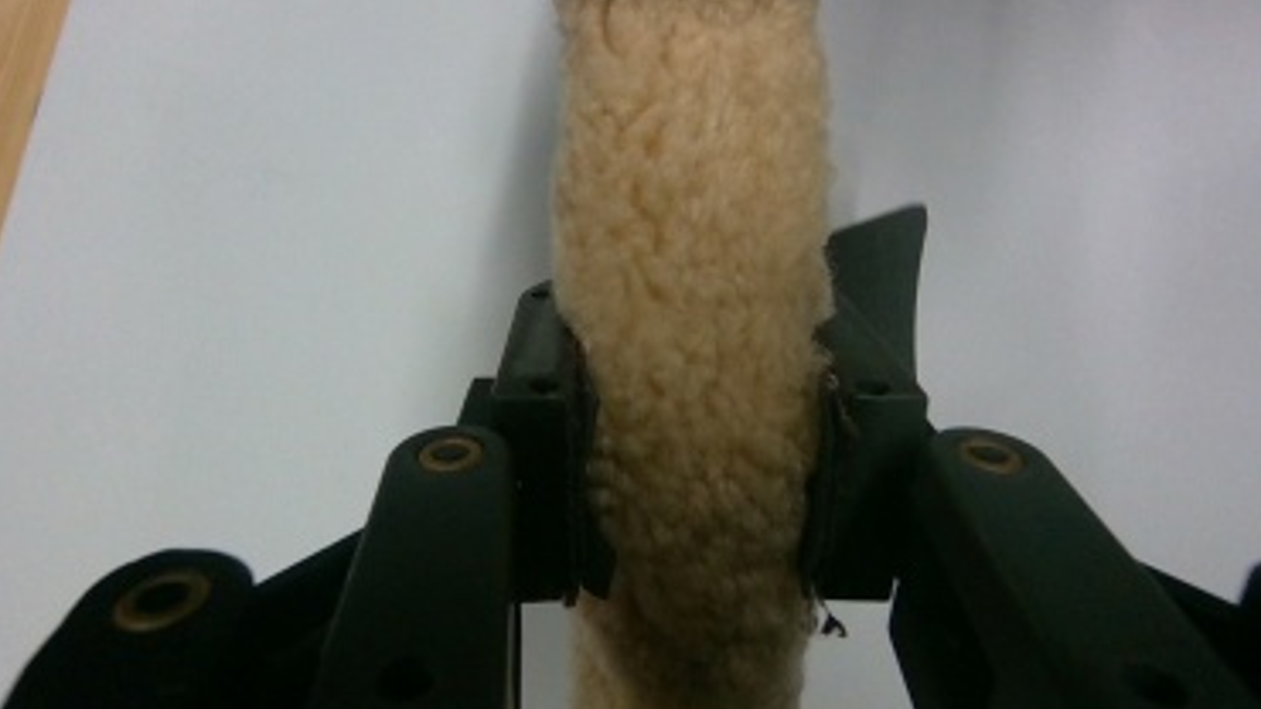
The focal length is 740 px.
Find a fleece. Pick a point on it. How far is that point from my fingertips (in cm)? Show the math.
Where the fingertips would meet: pixel (672, 327), depth ~ 11.2 cm
Fleece: pixel (690, 192), depth ~ 8.1 cm
Ahead = object depth - fingertip depth = 8.1 - 11.2 = -3.1 cm
Right of the fingertips ~ -0.1 cm
Down from the fingertips ~ -1.5 cm
Distance = sqrt(ahead**2 + right**2 + down**2) = sqrt((-3.1)**2 + (-0.1)**2 + (-1.5)**2) = 3.4 cm
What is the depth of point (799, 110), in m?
0.081
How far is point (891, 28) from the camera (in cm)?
22.9
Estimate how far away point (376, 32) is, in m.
0.280
